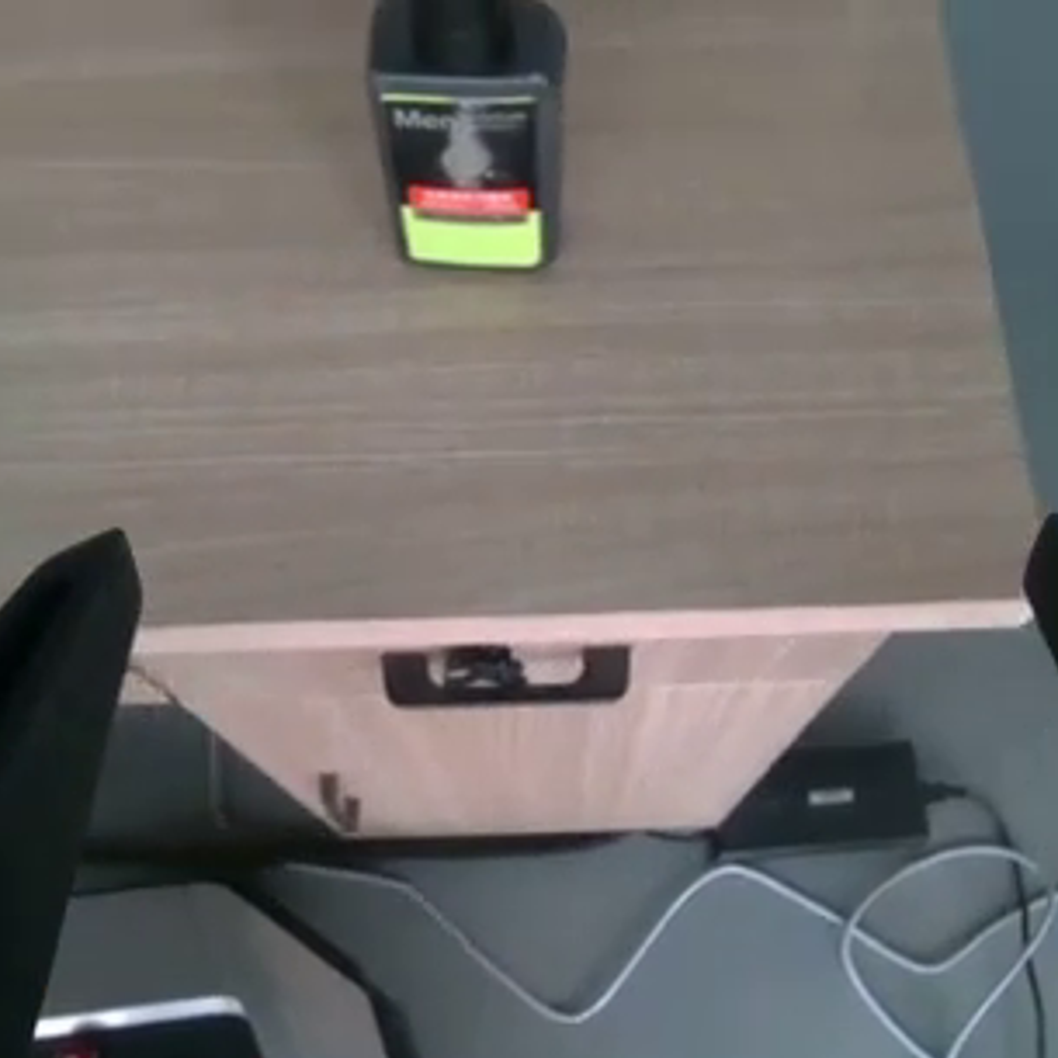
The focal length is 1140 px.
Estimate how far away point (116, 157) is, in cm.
47.9
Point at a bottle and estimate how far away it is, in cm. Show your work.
Location: (466, 53)
Endpoints: (379, 135), (560, 135)
Apparent span = 560 - 379 = 181 px
Physical span: about 6.1 cm
Depth = focal length * physical span / apparent span = 1140 * 6.1 / 181 = 38.4 cm
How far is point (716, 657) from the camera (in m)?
0.507
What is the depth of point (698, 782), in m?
0.781
